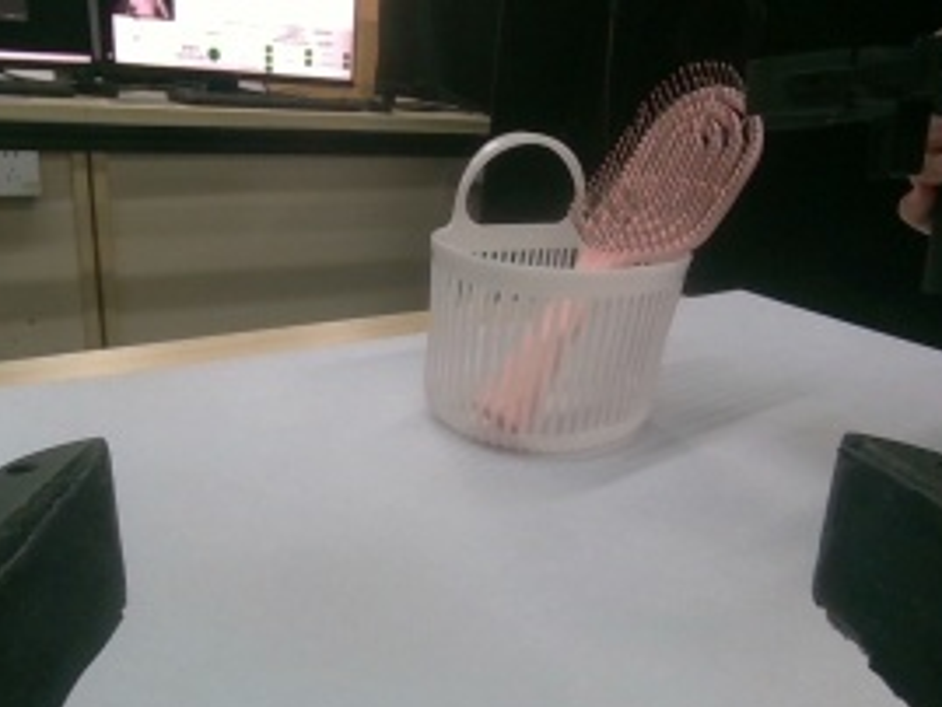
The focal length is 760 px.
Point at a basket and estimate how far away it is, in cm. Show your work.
Location: (548, 330)
Endpoints: (431, 268), (668, 329)
Size in the image = √((668 − 431)² + (329 − 268)²) = 245 px
Real size ≈ 11.9 cm
Depth = focal length × real size ÷ size in the image = 760 × 11.9 ÷ 245 = 36.9 cm
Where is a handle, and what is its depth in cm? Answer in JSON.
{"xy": [481, 159], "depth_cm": 37.4}
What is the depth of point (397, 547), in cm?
29.3
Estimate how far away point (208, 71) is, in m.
1.707
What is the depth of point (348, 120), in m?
1.457
